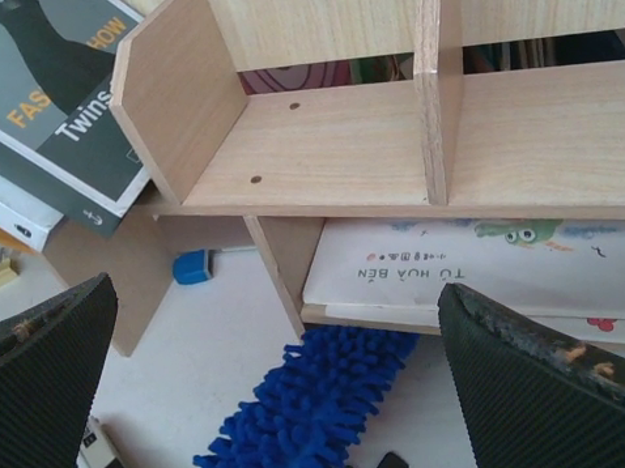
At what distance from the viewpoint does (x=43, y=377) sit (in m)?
0.102

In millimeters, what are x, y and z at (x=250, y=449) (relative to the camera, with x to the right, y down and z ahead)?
(-42, 146, 350)

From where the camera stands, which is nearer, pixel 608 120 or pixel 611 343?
pixel 608 120

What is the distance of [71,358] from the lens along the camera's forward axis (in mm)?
115

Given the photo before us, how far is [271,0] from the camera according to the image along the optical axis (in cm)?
38.6

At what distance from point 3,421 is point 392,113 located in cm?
34.7

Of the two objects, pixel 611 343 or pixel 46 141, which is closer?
pixel 46 141

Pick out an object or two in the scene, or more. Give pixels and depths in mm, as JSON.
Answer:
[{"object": "duster", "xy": [284, 446], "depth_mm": 347}]

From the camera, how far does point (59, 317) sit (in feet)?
0.357

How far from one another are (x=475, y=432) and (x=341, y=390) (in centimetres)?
27.2

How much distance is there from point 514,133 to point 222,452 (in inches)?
11.30

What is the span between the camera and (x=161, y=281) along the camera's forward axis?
66.6 cm

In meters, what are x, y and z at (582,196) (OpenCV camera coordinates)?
(0.147, -0.020, 0.289)

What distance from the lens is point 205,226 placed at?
0.735 m

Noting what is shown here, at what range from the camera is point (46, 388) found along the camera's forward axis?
0.103m

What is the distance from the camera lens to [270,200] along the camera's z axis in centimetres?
35.3

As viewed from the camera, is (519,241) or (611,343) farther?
(519,241)

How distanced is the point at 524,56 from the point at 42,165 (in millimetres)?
445
